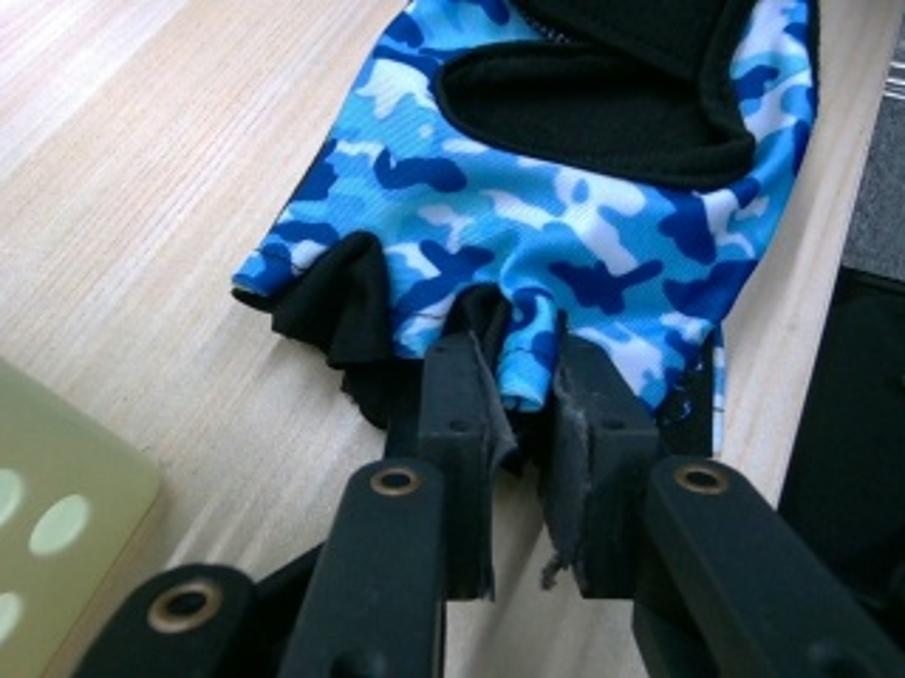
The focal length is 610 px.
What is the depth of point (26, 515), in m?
0.084
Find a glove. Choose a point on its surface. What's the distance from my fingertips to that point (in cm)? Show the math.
Where the fingertips would meet: at (516, 374), depth ≈ 11.2 cm
Glove: at (558, 162), depth ≈ 9.0 cm
Forward = object depth − fingertip depth = 9.0 − 11.2 = -2.2 cm
Right of the fingertips ≈ 0.4 cm
Down from the fingertips ≈ -3.2 cm
Straight-line distance = √(forward² + right² + down²) = √((-2.2)² + 0.4² + (-3.2)²) = 3.9 cm
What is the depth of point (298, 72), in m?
0.167
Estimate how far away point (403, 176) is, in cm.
9.2
